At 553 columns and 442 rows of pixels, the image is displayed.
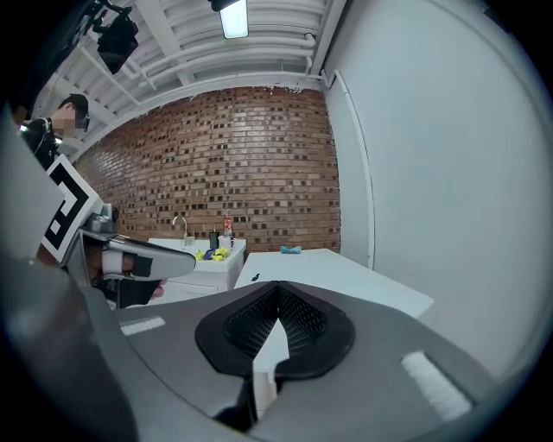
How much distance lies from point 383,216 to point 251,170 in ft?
3.33

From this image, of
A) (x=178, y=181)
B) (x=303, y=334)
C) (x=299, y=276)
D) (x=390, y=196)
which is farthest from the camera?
(x=178, y=181)

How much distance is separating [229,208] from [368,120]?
1213 millimetres

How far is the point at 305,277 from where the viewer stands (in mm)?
509

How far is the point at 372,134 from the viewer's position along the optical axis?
61.1 cm

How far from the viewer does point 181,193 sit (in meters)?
1.04

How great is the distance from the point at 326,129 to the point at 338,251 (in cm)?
118.5

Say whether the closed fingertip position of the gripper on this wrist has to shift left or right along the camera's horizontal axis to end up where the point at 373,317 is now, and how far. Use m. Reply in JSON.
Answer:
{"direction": "right", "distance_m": 0.053}

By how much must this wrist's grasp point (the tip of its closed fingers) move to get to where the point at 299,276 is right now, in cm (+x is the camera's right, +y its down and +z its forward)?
(10.2, 19.6, 41.6)

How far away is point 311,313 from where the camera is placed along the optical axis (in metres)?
0.06

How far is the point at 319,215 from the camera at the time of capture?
108.9cm

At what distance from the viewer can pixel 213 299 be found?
6.7 cm

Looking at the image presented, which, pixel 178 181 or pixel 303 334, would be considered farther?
pixel 178 181

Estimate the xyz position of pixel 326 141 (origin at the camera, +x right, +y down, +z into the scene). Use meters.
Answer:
(0.472, -0.745, 1.100)

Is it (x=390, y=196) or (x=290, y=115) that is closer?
(x=390, y=196)

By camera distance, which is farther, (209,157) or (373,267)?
(209,157)

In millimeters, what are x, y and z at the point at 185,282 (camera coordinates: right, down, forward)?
(-497, 350, 578)

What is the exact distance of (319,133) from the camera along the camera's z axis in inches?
43.23

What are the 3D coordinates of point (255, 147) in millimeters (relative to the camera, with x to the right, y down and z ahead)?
(-194, -638, 1069)

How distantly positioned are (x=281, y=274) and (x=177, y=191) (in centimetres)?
117.9

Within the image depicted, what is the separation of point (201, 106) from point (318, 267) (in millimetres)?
1862

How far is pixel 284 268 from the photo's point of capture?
0.61m

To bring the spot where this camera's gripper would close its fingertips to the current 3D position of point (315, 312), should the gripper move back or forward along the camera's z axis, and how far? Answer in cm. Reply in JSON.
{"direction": "back", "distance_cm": 4.9}

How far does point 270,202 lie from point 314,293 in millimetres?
1016

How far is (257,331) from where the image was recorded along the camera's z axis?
6.9 cm

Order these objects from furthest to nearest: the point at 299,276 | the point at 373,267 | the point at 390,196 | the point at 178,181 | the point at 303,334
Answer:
the point at 178,181 → the point at 373,267 → the point at 390,196 → the point at 299,276 → the point at 303,334

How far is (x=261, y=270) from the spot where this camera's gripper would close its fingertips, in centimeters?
53.7
